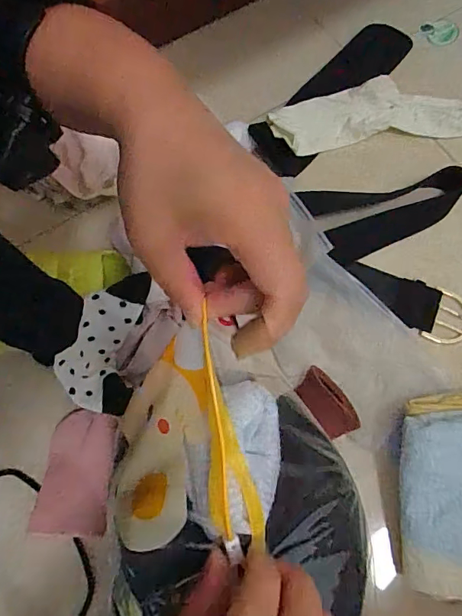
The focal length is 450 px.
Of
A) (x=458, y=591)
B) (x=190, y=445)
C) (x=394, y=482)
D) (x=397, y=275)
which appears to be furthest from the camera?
(x=397, y=275)

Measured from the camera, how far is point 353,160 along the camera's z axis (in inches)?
21.06

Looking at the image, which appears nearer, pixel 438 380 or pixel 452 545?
pixel 452 545

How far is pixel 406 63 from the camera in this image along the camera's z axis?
595mm

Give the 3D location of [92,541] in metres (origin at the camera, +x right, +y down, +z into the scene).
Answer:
(-0.121, 0.203, 0.433)

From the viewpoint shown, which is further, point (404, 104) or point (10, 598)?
point (404, 104)

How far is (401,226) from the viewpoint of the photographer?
1.602 feet

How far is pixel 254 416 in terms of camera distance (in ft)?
0.757

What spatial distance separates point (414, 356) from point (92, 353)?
328 mm

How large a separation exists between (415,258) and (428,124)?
18.8cm

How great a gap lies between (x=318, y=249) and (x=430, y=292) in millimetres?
154

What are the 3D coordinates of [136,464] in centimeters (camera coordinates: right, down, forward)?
(-5.1, 8.2, 25.7)

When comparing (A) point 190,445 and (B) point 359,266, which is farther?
(B) point 359,266

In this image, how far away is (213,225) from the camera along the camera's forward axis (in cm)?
17.6

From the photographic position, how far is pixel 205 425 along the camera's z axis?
0.226 meters

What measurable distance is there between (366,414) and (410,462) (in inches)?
2.58

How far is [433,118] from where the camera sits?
0.532 metres

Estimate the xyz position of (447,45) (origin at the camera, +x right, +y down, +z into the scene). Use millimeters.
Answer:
(306, -371, 575)

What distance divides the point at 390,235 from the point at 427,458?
233 millimetres

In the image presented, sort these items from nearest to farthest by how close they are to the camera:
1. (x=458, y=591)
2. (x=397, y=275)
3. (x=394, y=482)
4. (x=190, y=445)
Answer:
(x=190, y=445) < (x=458, y=591) < (x=394, y=482) < (x=397, y=275)

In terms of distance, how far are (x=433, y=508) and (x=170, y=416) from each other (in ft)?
0.912

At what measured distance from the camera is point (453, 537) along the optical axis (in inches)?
15.19

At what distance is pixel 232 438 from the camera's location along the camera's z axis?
0.703ft
